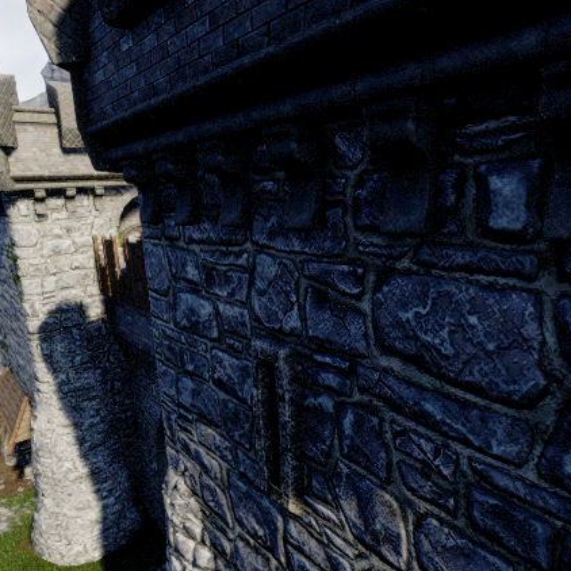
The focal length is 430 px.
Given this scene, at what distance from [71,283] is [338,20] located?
1530 cm

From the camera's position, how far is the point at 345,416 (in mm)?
3909

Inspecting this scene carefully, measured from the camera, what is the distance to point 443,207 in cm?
289

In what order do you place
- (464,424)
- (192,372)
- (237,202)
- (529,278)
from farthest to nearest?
(192,372) > (237,202) > (464,424) > (529,278)

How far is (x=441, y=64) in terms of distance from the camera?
90.6 inches

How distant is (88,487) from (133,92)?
1617 centimetres

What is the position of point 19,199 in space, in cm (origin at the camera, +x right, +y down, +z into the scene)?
(-891, -287, 1397)

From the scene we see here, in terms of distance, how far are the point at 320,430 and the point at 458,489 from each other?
4.44ft

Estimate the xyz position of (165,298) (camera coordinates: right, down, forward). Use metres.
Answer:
(-1.75, 0.19, 6.20)

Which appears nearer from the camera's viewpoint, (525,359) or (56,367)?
(525,359)

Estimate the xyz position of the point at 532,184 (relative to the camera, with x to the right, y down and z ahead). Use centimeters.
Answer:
(137, -56, 249)

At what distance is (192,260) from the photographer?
5427 millimetres

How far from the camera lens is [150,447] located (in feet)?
55.6

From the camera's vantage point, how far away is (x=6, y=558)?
16495 mm

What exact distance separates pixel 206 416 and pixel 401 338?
3519 mm

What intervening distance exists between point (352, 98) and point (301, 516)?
4.11 meters

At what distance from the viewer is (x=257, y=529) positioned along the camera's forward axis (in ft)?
17.7

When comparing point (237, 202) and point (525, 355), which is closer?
point (525, 355)

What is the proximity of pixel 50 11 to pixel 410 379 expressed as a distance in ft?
20.3

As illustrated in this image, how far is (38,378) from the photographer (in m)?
15.3

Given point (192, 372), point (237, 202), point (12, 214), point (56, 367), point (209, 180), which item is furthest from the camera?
point (56, 367)

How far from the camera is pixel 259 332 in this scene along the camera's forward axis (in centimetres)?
465
